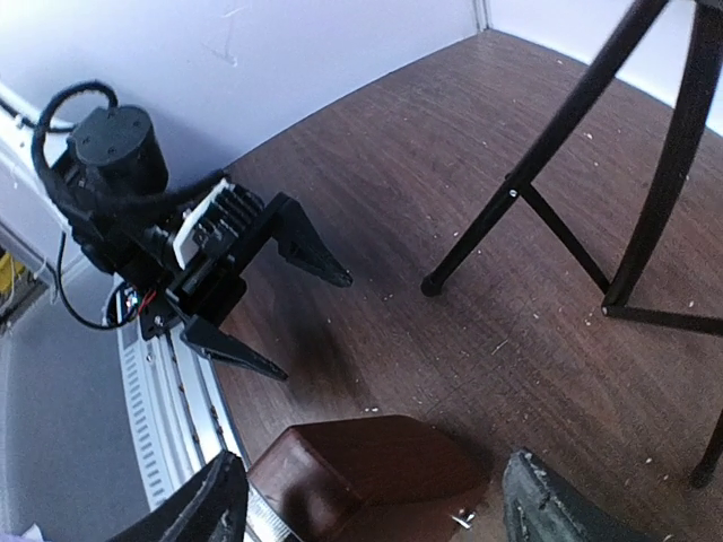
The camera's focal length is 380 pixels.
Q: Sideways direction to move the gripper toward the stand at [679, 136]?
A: right
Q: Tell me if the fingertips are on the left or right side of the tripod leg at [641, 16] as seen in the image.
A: left
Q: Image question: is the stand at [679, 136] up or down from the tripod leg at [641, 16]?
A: down
